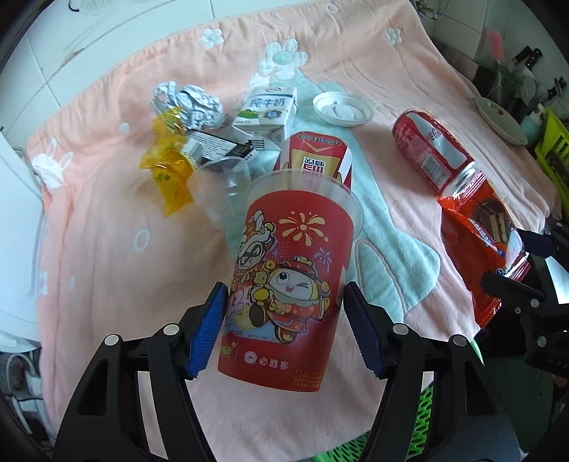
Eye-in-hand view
Query: If a caption for this image read 'the foil ball is on the right, the white lid is on the left', would the caption contain an error?
Result: Yes
Query: If a robot used the white lid's position as its estimate of where the yellow wrapper is, which way would that estimate be off in the image, right or left?
Result: Right
Query: In a horizontally flipped copy of this photo, which side of the foil ball would the red printed paper cup be on: right or left?
Result: Left
Query: Suppose the yellow wrapper leans over sideways onto the red printed paper cup. Which side of the yellow wrapper should be propped, left or right, camera's view?
Result: Right
Query: If the white lid were moved to exactly where the red printed paper cup is, would it look bigger in the photo?
Result: Yes
Query: In a re-render with exponential distance fog, which would show stronger contrast, the red printed paper cup or the yellow wrapper?
Result: The red printed paper cup
